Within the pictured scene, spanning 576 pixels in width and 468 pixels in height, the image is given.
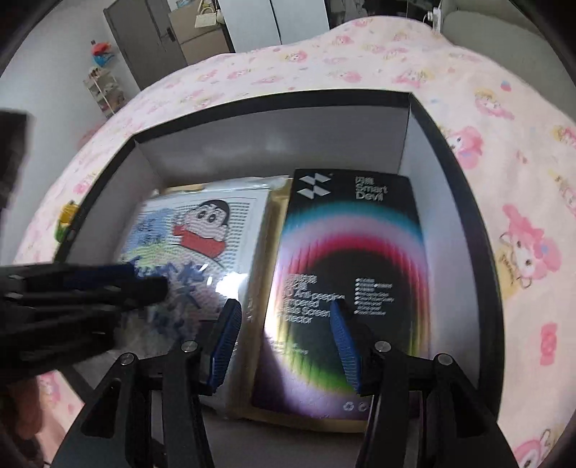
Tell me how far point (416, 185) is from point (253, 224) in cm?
13.3

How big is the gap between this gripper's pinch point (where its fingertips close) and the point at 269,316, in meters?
0.012

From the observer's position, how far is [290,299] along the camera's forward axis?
0.134 m

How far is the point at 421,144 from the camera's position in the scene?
0.123 m

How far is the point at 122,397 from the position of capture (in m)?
0.043

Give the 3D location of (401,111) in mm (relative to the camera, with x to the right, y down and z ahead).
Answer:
(94, -109, 136)

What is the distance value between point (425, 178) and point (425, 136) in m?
0.029

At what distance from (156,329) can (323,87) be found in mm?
469

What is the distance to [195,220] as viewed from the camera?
0.600 ft

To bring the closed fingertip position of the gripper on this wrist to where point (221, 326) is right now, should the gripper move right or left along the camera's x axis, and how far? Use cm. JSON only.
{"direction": "left", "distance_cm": 2.9}

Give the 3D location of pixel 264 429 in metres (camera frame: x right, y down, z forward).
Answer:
(-0.014, 0.126, 0.114)

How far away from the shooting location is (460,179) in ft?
0.257

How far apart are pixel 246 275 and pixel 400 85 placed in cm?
44.5

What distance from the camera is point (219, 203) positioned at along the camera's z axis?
0.608 feet

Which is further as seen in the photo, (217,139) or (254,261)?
(217,139)

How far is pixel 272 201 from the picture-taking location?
0.598 ft

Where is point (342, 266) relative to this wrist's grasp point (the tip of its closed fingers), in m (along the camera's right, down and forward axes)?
(0.035, -0.024, 0.009)

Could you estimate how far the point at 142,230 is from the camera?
202 millimetres

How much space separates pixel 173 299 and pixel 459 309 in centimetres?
18.4

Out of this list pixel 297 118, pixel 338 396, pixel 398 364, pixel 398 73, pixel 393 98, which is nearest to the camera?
pixel 398 364

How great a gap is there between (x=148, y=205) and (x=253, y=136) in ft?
0.471

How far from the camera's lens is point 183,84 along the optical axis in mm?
615

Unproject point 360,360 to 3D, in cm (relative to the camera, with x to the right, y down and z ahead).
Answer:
(2.8, 4.1, 7.0)

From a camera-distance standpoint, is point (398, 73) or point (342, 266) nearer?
point (342, 266)

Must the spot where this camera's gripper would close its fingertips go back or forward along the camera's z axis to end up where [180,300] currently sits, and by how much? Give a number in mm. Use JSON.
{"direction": "forward", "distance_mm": 22}

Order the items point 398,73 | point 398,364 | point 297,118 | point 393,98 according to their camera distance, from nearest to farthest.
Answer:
point 398,364, point 393,98, point 297,118, point 398,73

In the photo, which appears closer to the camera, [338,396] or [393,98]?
[338,396]
